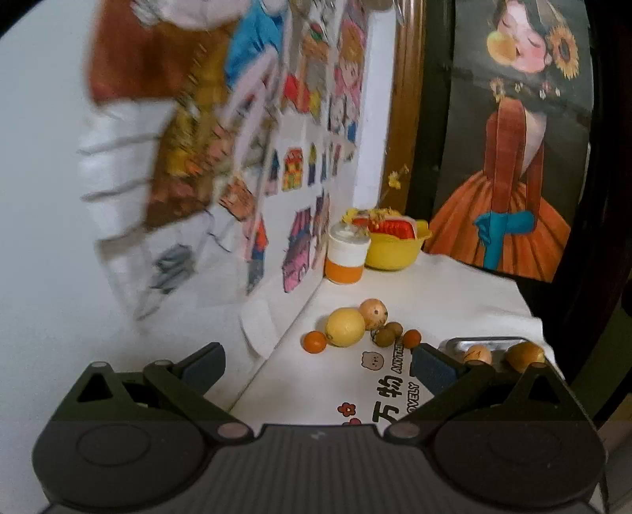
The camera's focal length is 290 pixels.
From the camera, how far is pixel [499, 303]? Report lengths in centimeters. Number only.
58.5
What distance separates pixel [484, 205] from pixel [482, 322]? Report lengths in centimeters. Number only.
58.2
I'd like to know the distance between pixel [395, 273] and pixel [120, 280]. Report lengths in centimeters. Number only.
60.9
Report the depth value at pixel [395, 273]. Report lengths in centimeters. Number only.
67.1
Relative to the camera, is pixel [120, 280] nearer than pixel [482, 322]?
Yes
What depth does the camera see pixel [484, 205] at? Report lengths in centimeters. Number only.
90.3
